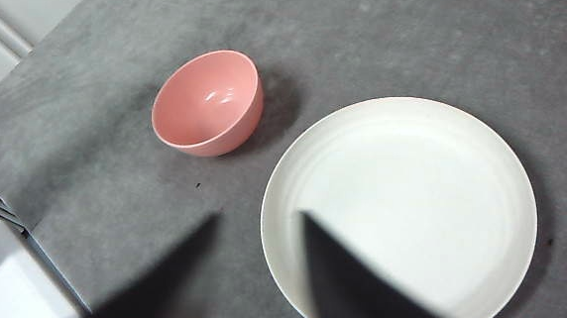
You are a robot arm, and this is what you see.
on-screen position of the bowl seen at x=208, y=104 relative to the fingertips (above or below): above
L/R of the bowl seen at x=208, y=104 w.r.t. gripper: left
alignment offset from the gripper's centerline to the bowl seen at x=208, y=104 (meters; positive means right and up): (-0.056, -0.096)
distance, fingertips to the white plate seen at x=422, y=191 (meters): 0.270
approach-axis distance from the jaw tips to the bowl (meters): 0.374
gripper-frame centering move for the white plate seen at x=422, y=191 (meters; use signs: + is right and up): (0.131, -0.112)
